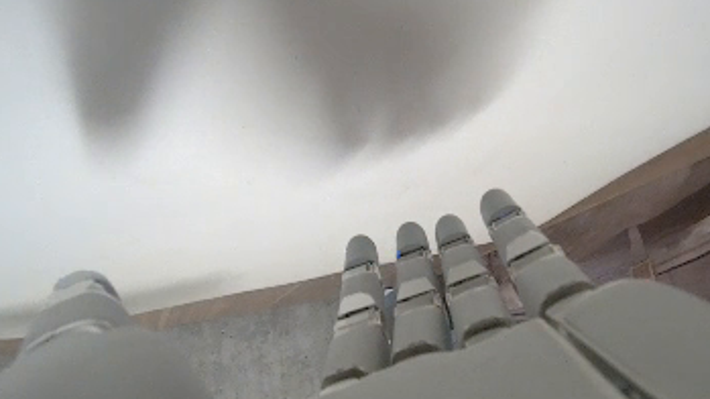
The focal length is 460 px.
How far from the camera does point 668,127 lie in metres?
0.315

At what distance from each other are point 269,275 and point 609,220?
1.373ft

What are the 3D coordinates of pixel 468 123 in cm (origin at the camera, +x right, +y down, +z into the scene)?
(5.9, -3.5, 23.8)

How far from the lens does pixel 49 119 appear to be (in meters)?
0.159

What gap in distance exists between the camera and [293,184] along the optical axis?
259 millimetres

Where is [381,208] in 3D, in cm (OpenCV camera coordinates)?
(2.1, 0.8, 34.1)

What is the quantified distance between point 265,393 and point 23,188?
2.183 ft

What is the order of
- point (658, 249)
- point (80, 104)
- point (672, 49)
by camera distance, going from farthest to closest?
point (658, 249), point (672, 49), point (80, 104)

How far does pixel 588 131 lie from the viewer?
0.288 m

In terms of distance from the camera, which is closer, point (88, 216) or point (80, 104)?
point (80, 104)

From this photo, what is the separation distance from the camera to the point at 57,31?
0.128 m

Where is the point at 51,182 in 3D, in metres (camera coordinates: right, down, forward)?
(-0.125, -0.005, 0.197)

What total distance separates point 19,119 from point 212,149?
0.220ft

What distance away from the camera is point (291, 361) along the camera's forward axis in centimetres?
81.6

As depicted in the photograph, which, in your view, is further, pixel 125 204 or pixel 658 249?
pixel 658 249

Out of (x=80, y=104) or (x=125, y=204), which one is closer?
(x=80, y=104)

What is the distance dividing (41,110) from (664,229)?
1.826 feet

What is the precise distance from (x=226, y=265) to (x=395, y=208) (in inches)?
6.12

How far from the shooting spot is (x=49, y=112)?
0.156 metres

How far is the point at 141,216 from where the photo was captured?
25.1 centimetres

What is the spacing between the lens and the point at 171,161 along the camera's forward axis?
20.4 centimetres

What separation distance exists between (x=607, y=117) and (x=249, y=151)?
20.9cm

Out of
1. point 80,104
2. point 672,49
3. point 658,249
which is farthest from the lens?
point 658,249
